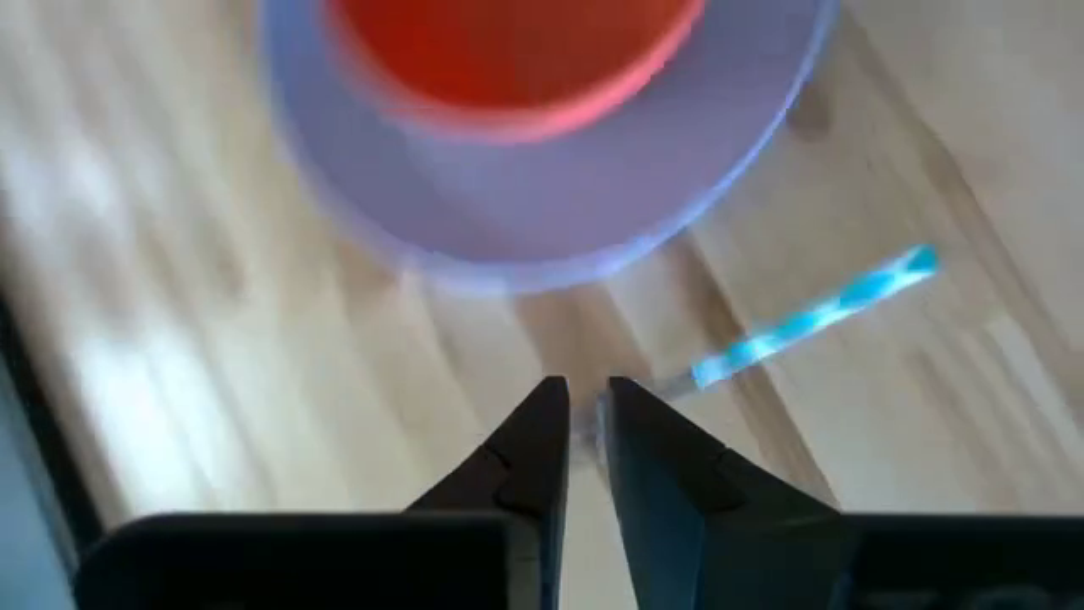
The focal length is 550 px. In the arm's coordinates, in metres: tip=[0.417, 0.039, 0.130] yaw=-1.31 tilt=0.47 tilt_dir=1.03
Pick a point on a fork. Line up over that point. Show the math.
Fork: pixel (813, 319)
Where the gripper would land: (676, 347)
Gap right in the picture ≈ 0.055 m
Gap up in the picture ≈ 0.013 m
Picture right, in the arm's axes = (cos(yaw), sin(yaw)) = (cos(-1.31), sin(-1.31)) = (0.258, -0.966)
Picture up, in the arm's axes = (-sin(yaw), cos(yaw)) = (0.966, 0.258)
Move = gap right * picture right + gap up * picture up = 0.055 * (0.258, -0.966) + 0.013 * (0.966, 0.258) = (0.027, -0.050) m
New position = tip + move = (0.417, 0.039) + (0.027, -0.050) = (0.444, -0.011) m
Distance to move = sqrt(0.027^2 + (-0.050)^2) = 0.057 m
Already lined up (within 0.02 m)? 0.057 >= 0.02, so no
